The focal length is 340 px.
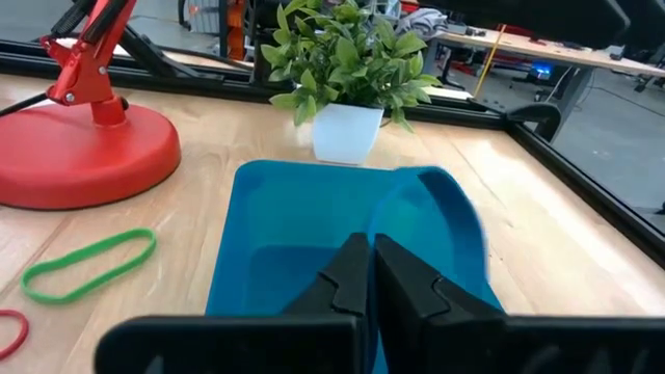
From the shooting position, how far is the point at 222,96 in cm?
45.7

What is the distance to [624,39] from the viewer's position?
0.141m

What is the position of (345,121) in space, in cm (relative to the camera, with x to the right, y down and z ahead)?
(1.0, -6.6, 32.1)

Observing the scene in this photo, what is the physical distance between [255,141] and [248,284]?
19.8 cm

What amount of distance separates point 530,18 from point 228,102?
393mm

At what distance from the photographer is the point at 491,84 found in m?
3.873

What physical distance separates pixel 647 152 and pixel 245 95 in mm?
3991

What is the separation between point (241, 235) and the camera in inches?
8.81

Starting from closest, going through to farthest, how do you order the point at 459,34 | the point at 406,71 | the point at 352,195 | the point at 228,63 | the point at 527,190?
the point at 352,195, the point at 406,71, the point at 527,190, the point at 228,63, the point at 459,34

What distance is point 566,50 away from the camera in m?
2.294

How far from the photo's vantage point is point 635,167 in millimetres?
2723

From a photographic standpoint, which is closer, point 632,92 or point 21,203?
point 21,203

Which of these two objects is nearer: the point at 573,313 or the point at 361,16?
the point at 573,313

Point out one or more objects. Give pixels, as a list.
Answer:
- blue band (431, 222)

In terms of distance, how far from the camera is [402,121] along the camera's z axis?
360 millimetres

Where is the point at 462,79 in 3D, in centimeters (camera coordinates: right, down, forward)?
(131.3, -113.2, 342.6)

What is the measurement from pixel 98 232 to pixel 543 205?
41.4 centimetres

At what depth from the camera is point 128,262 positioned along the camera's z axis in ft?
0.695
